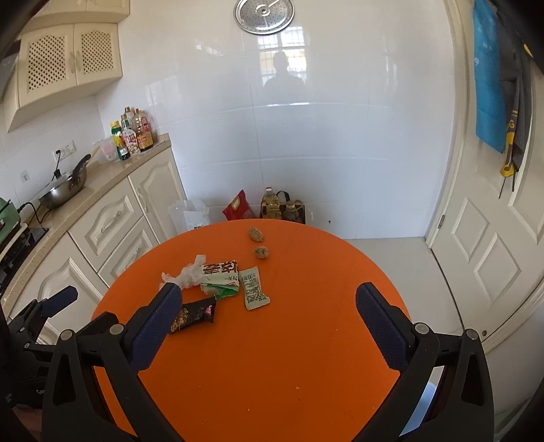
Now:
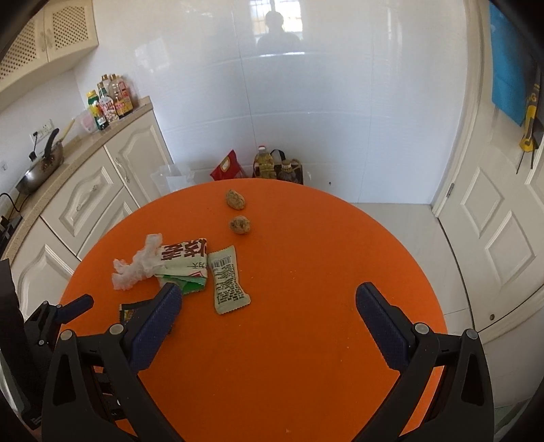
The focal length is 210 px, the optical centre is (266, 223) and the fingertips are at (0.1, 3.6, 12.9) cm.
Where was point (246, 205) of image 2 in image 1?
[264, 238]
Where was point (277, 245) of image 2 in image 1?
[288, 266]
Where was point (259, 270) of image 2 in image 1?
[276, 282]
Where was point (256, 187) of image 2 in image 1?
[271, 225]
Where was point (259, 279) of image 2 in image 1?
[276, 288]
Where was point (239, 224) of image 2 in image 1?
[262, 252]
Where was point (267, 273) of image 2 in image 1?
[281, 284]
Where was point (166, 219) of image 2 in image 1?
[201, 246]
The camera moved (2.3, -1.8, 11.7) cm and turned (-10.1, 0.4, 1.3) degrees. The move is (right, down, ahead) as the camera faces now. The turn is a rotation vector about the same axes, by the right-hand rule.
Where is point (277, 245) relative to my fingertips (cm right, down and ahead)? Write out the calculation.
Match in image 1: (288, 266)
Lens distortion: small
With the camera's turn undone = (288, 266) rotated by (10.1, -0.4, -1.3) degrees = (287, 228)
Shift in y = 228 - 245 = -17 px
Pixels from centre = 228 - 223 = 5 px
Depth = (focal length · move down - pixels from centre · move ahead) / shift = (210 · (-1.8) - 5 · 11.7) / (-17) = (-378 - 58.5) / (-17) = -436.5 / (-17) = 25.7 cm
Right of the camera = (x - centre x) · depth / focal length = (277 - 266) · 25.7 / 210 = 1.3 cm
Down from the camera = (y - centre y) · depth / focal length = (245 - 223) · 25.7 / 210 = 2.7 cm
From the fingertips = (right, down, depth) - fingertips = (1.3, 2.7, 25.7) - (0.1, 3.6, 12.9) = (1.2, -0.9, 12.8) cm
Between the fingers? no
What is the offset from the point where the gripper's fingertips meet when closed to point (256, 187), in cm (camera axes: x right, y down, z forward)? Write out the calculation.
Match in image 1: (271, 225)
Lens distortion: small
With the camera's turn undone = (271, 225) rotated by (10.1, -0.4, -1.3) degrees = (269, 188)
Shift in x = 269 - 256 = 13 px
Pixels from centre = 269 - 266 = 3 px
Depth = (focal length · move right - pixels from centre · move ahead) / shift = (210 · 2.3 - 3 · 11.7) / 13 = (483 - 35.1) / 13 = 447.9 / 13 = 34.5 cm
Right of the camera = (x - centre x) · depth / focal length = (256 - 266) · 34.5 / 210 = -1.6 cm
Down from the camera = (y - centre y) · depth / focal length = (187 - 223) · 34.5 / 210 = -5.9 cm
From the fingertips = (right, down, depth) - fingertips = (-1.6, -5.9, 34.5) - (0.1, 3.6, 12.9) = (-1.7, -9.5, 21.6) cm
Between the fingers? no
